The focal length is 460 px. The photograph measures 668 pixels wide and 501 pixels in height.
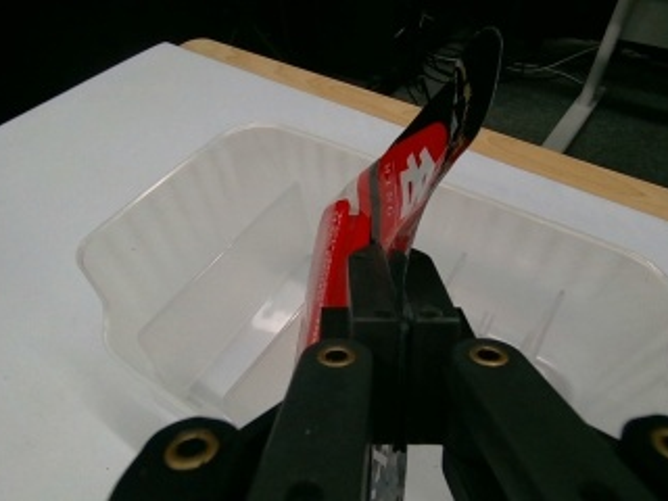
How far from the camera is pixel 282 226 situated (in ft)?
0.913

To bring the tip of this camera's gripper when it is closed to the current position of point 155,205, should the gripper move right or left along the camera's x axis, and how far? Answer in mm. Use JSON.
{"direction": "left", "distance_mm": 104}

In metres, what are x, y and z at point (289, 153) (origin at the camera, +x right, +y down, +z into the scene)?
(-0.026, -0.057, 0.269)

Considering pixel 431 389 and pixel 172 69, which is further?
pixel 172 69

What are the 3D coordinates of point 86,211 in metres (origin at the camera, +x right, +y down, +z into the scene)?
(-0.192, -0.030, 0.357)

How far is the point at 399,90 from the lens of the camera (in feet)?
5.590

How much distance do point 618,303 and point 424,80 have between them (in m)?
1.709

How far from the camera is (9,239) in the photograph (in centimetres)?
34.1

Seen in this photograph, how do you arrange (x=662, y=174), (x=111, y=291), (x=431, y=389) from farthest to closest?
(x=662, y=174), (x=111, y=291), (x=431, y=389)

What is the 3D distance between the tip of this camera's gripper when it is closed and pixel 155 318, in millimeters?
144

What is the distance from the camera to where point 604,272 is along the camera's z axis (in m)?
0.198

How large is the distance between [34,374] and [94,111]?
0.280 meters

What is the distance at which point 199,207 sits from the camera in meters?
0.259

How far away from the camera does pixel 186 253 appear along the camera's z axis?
259 mm

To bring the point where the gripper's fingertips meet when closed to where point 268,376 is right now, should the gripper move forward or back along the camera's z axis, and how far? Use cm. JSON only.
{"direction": "forward", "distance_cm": 9.4}

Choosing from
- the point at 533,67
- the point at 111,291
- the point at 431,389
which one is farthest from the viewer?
the point at 533,67

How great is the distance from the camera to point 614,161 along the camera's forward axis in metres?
1.360

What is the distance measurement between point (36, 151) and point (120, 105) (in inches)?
3.47

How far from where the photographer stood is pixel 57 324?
0.291 meters

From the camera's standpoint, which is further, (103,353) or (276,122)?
(276,122)

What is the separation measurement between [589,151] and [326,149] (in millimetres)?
1421

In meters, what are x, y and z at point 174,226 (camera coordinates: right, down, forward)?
(-0.086, -0.013, 0.248)

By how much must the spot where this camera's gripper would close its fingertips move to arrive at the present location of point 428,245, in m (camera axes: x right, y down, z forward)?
(0.040, -0.009, 0.138)

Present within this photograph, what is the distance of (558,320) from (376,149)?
0.717 ft

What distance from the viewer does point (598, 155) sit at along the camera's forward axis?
1377mm

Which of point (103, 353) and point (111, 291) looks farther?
point (103, 353)

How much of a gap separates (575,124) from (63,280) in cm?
157.7
